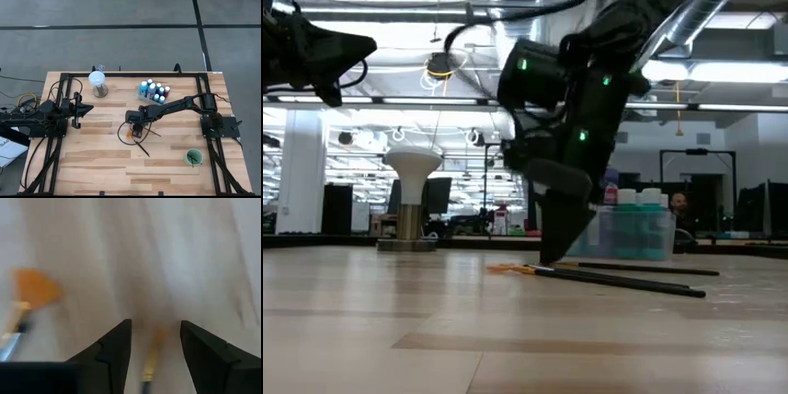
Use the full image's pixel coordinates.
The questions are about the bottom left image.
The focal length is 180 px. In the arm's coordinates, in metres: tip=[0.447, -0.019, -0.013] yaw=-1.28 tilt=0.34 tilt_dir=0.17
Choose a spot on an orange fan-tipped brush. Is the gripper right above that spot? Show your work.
Orange fan-tipped brush: at (34, 287)
Where the gripper would land: (157, 327)
Error right in the picture: about -0.072 m
Error up in the picture: about 0.025 m
Picture right, in the arm's axes = (cos(yaw), sin(yaw)) = (cos(-1.28), sin(-1.28)) = (0.287, -0.958)
Picture up, in the arm's axes = (-sin(yaw), cos(yaw)) = (0.958, 0.287)
Move = error right * picture right + error up * picture up = -0.072 * (0.287, -0.958) + 0.025 * (0.958, 0.287) = (0.003, 0.076) m
Goal = tip + move = (0.447, -0.019) + (0.003, 0.076) = (0.450, 0.057) m
Distance to move = sqrt(0.003^2 + 0.076^2) = 0.076 m
Lined up (within 0.02 m)? 0.076 >= 0.02, so no
